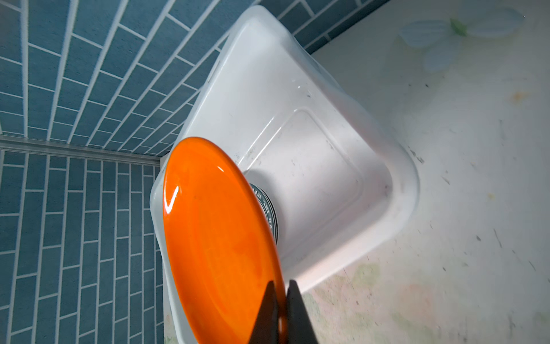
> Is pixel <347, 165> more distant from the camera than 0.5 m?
No
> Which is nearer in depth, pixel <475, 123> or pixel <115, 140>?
Pixel <475, 123>
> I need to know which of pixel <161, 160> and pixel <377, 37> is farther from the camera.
Pixel <161, 160>
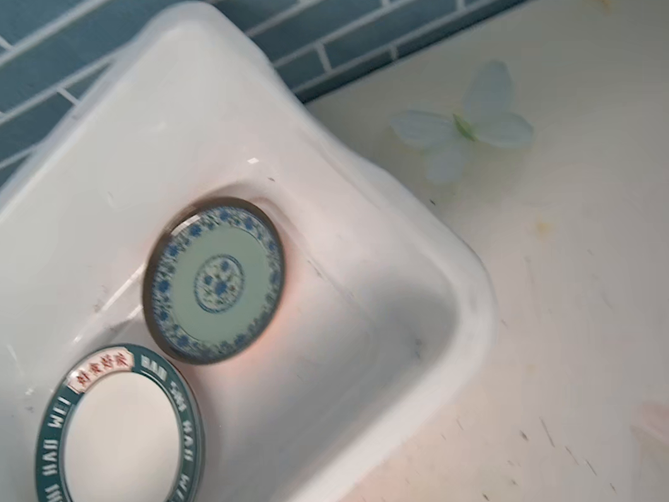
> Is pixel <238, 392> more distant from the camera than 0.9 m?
No
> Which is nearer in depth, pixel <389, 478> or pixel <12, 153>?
Pixel <389, 478>
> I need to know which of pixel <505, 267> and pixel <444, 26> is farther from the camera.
Pixel <444, 26>
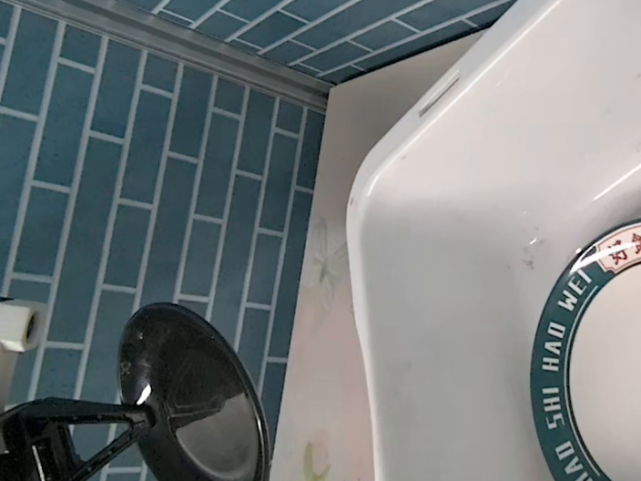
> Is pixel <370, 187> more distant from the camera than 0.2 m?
Yes
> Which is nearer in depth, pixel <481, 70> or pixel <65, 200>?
Pixel <481, 70>
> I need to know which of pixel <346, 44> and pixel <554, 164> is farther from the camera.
Pixel <346, 44>
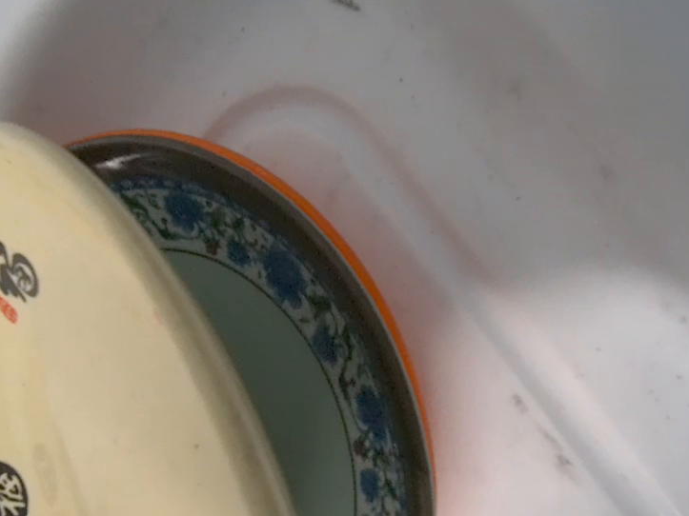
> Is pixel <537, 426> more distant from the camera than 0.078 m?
Yes
